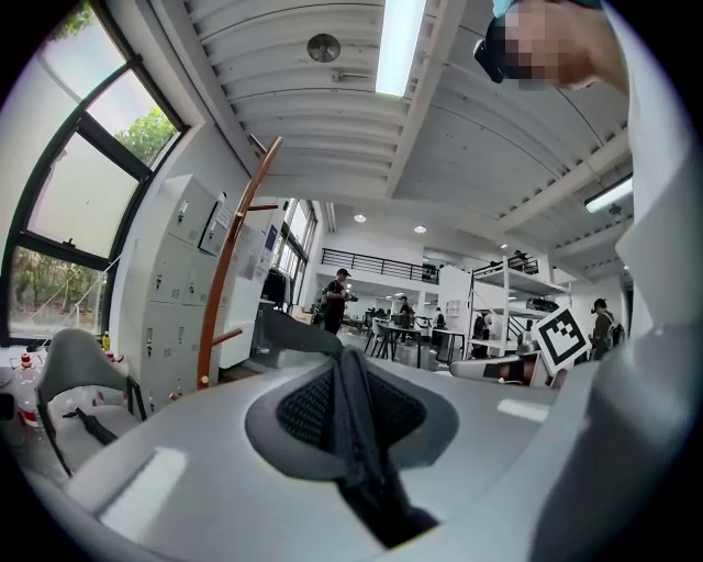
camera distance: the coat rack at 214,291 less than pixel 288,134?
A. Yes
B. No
A
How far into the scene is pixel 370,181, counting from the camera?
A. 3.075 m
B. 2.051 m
B
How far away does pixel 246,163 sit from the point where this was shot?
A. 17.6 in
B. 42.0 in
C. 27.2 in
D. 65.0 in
D
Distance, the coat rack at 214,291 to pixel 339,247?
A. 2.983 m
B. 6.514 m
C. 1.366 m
B
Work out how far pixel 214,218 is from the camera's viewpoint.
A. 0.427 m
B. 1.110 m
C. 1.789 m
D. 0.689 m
B
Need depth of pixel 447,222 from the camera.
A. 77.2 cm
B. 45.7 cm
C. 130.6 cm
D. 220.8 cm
D
